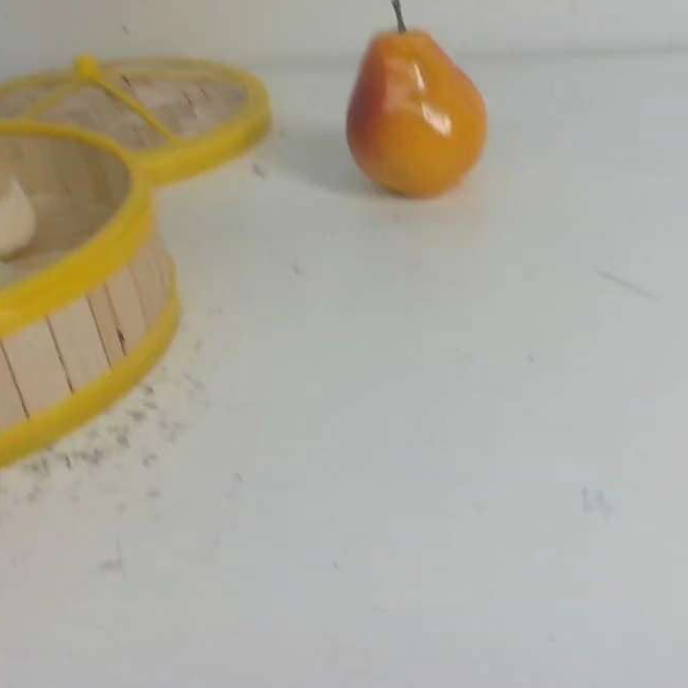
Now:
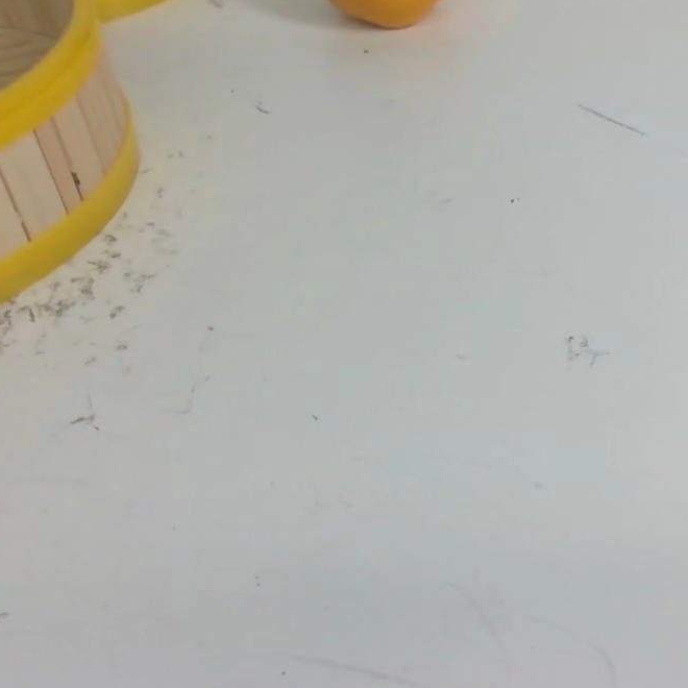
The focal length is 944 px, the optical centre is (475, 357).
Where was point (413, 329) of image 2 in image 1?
[431, 482]
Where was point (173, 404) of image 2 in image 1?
[197, 553]
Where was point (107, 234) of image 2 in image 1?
[146, 385]
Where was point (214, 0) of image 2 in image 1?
[257, 170]
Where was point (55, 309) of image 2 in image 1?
[91, 457]
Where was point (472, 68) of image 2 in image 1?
[494, 233]
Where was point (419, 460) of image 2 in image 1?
[433, 612]
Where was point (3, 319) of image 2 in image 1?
[40, 466]
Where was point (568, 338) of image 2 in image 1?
[581, 492]
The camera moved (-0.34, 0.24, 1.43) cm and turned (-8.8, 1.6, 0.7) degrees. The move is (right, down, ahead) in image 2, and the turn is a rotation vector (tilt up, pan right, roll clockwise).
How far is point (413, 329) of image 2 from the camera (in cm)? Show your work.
Match in image 1: (431, 482)
Lens distortion: small
With the camera's turn undone = (431, 482) rotated by (8.8, -1.6, -0.7) degrees = (406, 337)
Disparity in y = 337 - 329 = 8 px, too small to triangulate
Depth by eye: about 32.7 cm
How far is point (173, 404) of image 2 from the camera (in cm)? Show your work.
Match in image 1: (197, 553)
Lens distortion: small
With the camera's turn undone = (197, 553) rotated by (8.8, -1.6, -0.7) degrees = (175, 410)
Disparity in y = 410 - 404 = 6 px, too small to triangulate
Depth by eye: about 30.6 cm
